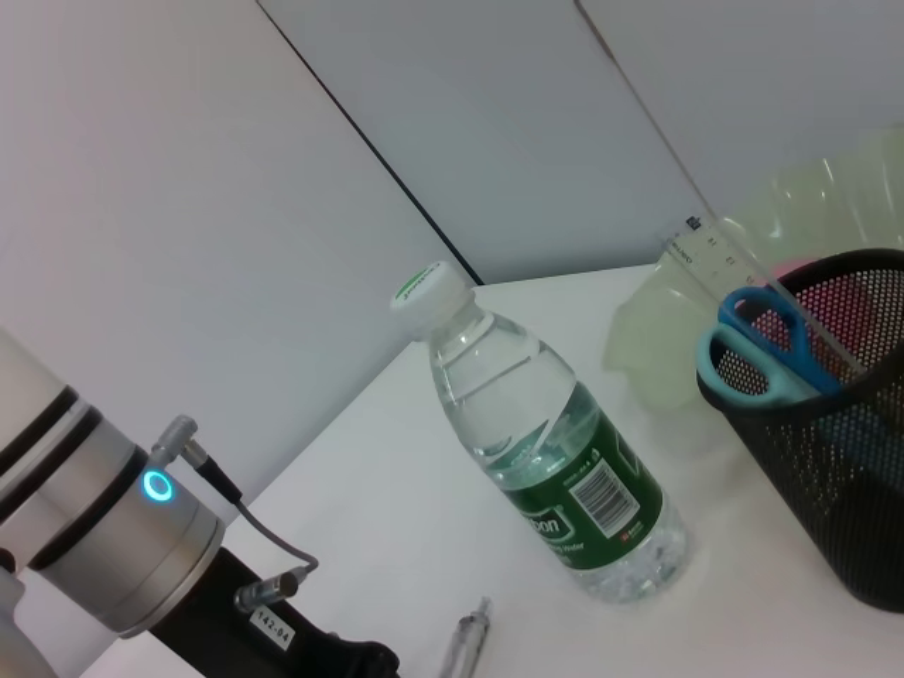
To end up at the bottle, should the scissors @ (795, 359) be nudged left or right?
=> left
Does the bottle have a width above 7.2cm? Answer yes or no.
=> No
